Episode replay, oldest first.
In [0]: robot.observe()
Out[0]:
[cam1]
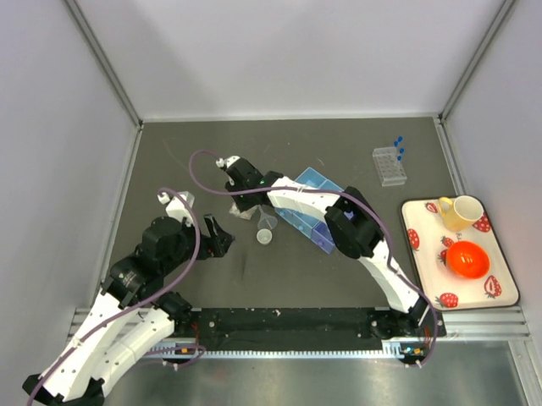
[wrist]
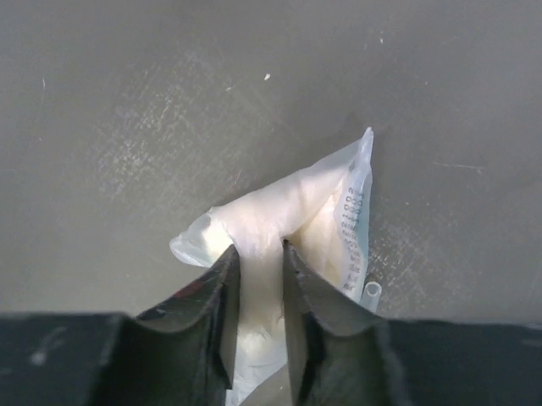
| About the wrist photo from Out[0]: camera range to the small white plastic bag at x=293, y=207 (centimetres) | 14.2 |
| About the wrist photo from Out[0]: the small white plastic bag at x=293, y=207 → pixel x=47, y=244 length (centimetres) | 14.0 |
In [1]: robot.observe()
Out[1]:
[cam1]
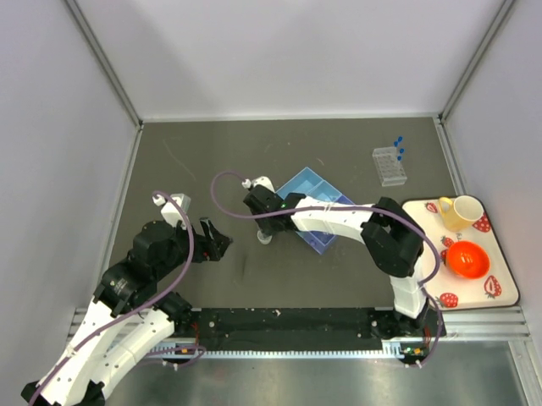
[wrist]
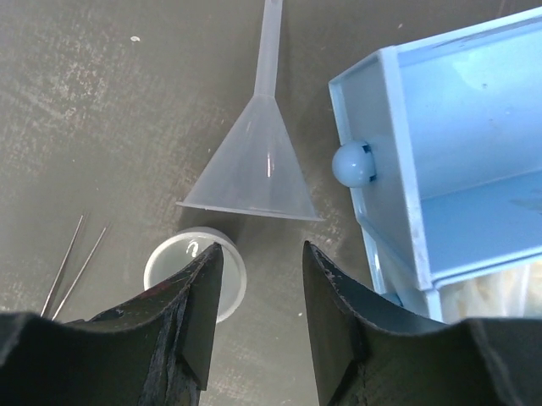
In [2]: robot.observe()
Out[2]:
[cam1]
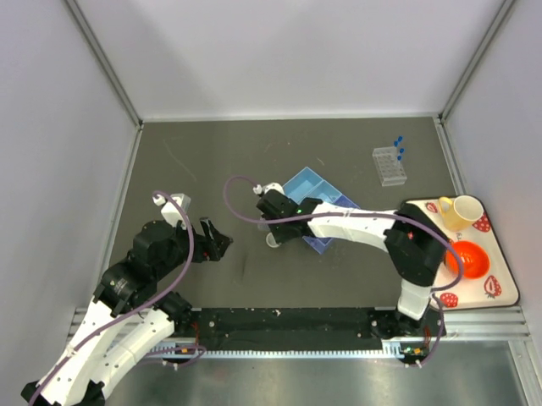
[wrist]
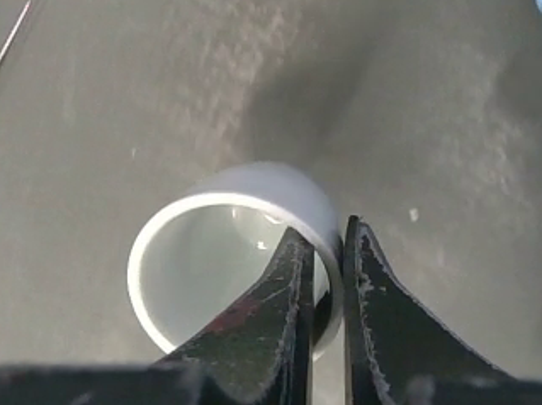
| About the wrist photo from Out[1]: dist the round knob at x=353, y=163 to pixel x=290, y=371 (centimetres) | 14.8 |
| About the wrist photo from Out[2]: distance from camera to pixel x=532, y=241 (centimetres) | 18.8 |
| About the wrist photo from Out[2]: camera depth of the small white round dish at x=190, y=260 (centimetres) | 15.6 |
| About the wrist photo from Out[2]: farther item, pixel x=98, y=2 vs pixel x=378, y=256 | pixel x=98, y=2 |
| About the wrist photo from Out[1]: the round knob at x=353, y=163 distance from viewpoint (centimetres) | 12.9 |
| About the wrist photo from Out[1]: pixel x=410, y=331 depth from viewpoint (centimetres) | 6.2 |
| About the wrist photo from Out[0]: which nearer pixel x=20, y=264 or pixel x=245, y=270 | pixel x=245, y=270 |
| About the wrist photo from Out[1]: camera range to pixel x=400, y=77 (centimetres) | 8.9 |
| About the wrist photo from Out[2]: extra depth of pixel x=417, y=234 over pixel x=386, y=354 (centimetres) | 11.5 |
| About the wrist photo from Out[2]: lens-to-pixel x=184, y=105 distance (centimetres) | 18.9 |
